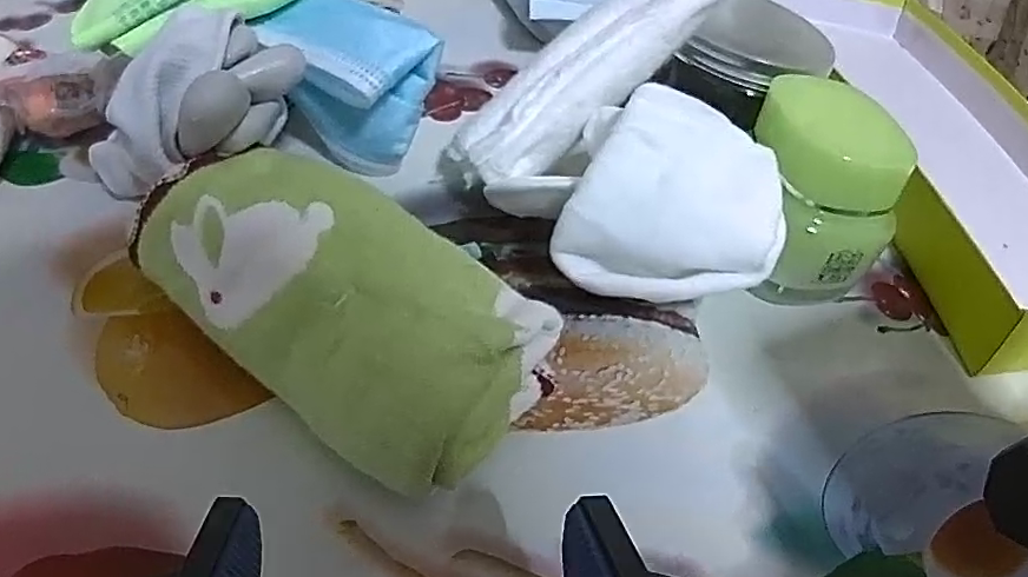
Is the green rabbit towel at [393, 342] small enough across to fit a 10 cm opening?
yes

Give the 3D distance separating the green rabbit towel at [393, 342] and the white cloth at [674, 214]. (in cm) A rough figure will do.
about 8 cm

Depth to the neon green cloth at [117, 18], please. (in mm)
about 213 mm

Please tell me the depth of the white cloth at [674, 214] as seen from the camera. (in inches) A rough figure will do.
about 7 in

